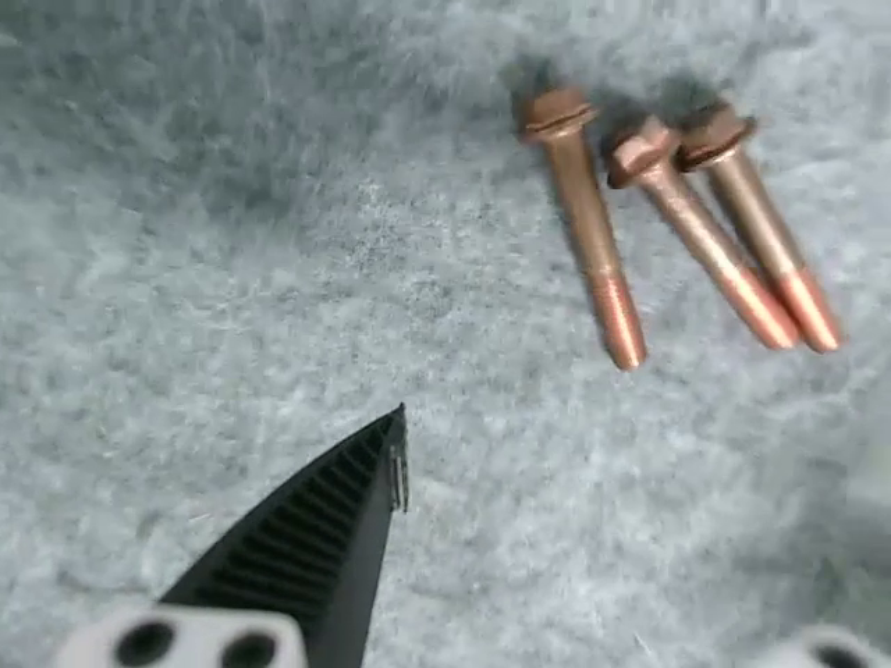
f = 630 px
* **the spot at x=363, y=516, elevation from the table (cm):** 7.1
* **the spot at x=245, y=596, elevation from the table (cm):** 9.1
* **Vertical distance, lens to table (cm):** 16.8
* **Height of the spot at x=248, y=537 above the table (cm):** 8.0
